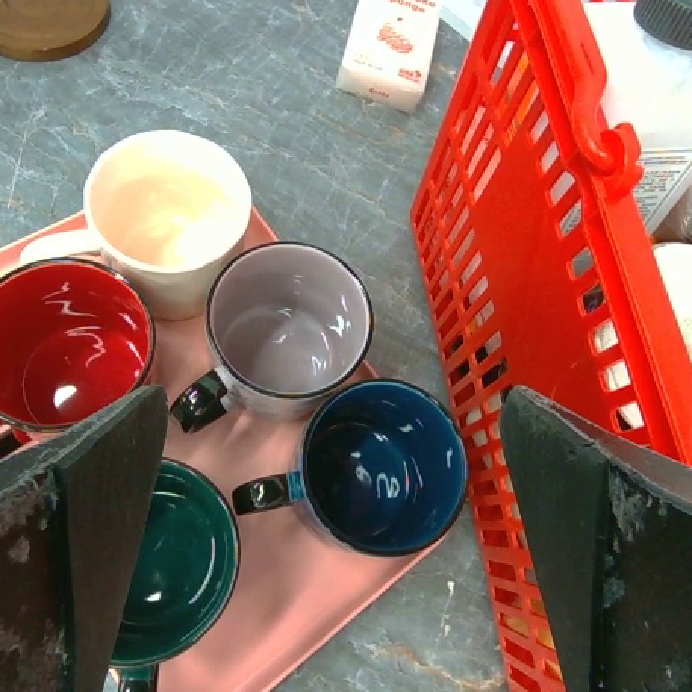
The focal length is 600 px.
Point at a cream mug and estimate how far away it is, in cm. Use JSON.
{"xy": [165, 193], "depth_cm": 35.5}
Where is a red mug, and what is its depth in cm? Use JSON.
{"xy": [58, 336], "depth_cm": 35.0}
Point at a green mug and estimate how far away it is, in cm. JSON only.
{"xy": [182, 585], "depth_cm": 32.9}
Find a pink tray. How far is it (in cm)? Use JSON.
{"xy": [303, 586], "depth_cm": 34.9}
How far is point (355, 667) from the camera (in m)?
0.34
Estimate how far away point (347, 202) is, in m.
0.45
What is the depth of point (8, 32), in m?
0.43
